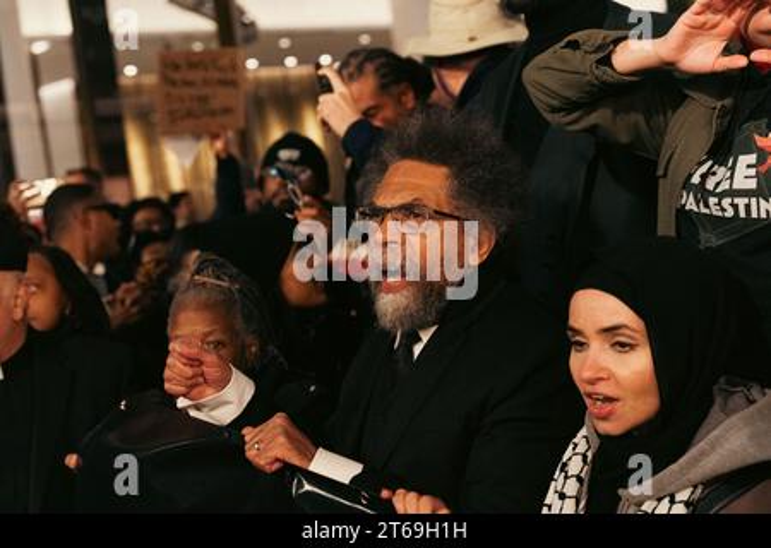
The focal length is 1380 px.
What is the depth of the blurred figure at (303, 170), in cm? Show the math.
Opposite edges: (290, 131), (290, 211)
True size ≈ 31.3 cm
Size in the image = 211 − 131 = 80 px
Depth = focal length × true size / size in the image = 1380 × 31.3 / 80 = 539.9 cm
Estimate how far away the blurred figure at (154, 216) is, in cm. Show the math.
Opposite edges: (128, 216), (174, 216)
True size ≈ 24.0 cm
Size in the image = 174 − 128 = 46 px
Depth = focal length × true size / size in the image = 1380 × 24.0 / 46 = 720.0 cm
